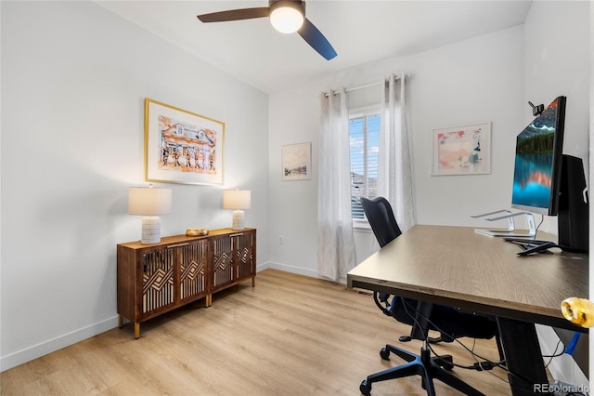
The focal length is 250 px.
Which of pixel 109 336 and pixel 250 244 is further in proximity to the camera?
pixel 250 244

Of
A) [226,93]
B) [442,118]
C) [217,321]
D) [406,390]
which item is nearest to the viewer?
[406,390]

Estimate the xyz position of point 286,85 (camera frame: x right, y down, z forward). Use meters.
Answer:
(-0.15, -1.60, 3.54)

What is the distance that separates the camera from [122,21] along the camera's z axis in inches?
86.6

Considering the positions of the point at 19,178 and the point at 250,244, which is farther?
the point at 250,244

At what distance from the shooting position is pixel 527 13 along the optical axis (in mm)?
2145

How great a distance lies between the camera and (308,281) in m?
3.26

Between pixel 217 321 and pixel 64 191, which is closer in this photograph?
pixel 64 191

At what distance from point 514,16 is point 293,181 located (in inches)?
109

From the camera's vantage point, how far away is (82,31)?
1957mm

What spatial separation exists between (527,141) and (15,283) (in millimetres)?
3130

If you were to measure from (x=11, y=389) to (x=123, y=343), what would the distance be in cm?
56

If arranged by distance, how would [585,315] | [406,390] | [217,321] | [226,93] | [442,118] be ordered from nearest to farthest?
1. [585,315]
2. [406,390]
3. [217,321]
4. [442,118]
5. [226,93]

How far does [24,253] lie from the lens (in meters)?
1.68

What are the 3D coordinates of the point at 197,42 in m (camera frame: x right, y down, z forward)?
(-1.02, -1.59, 2.57)

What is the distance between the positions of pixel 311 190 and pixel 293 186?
29 centimetres

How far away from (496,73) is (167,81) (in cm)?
324

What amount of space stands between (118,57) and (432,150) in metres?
3.12

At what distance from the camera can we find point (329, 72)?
3197 mm

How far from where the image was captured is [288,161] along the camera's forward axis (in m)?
3.65

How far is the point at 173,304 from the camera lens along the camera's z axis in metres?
2.18

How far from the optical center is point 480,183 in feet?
8.11

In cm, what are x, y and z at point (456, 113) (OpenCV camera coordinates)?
(164, -87, 258)
